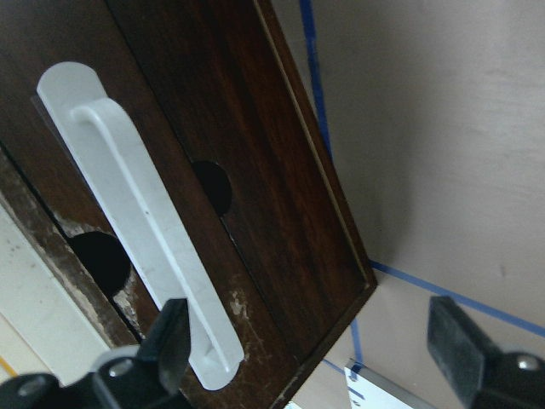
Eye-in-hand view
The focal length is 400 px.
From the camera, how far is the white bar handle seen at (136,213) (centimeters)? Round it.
20 centimeters.

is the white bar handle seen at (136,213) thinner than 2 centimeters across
No.

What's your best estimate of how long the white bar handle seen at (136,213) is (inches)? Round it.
7 inches.

